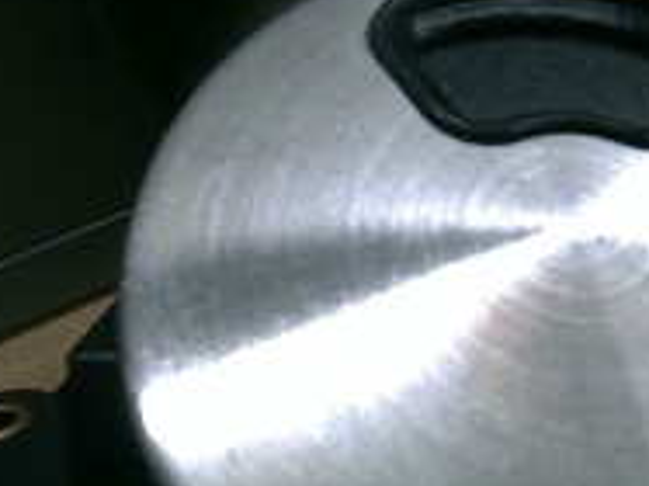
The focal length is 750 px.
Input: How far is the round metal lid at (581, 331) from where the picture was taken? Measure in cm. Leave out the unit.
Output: 6.4
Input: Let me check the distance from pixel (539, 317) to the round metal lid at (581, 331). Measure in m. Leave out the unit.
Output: 0.004
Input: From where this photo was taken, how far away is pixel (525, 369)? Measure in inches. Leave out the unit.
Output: 2.5
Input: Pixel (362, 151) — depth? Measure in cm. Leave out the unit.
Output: 7.5
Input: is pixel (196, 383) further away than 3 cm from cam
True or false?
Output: True
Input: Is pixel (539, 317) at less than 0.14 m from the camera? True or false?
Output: True
